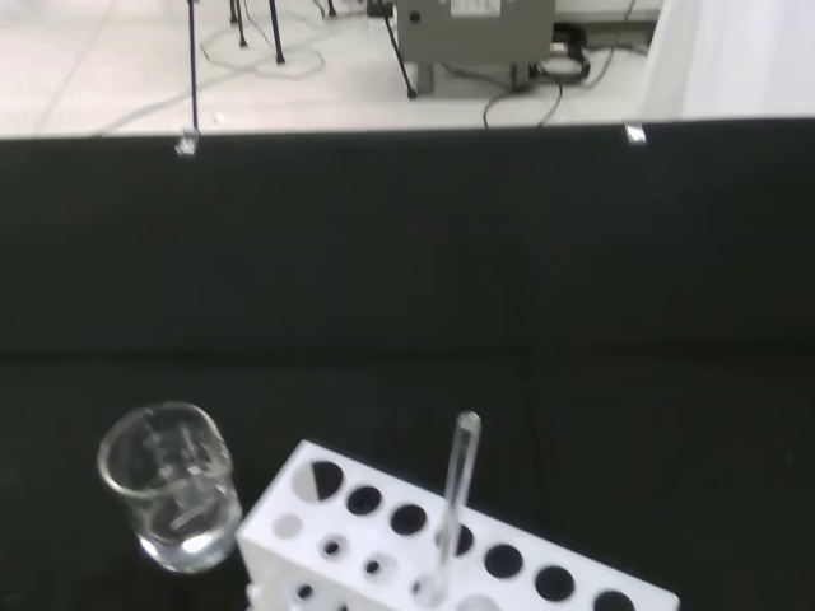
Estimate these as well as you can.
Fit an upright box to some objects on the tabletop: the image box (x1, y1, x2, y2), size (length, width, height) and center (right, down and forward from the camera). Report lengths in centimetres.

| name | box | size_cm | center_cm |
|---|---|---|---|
| glass beaker | [97, 402, 242, 573] | [6.7, 6.6, 9.6] | [-14.6, 11.9, 49.8] |

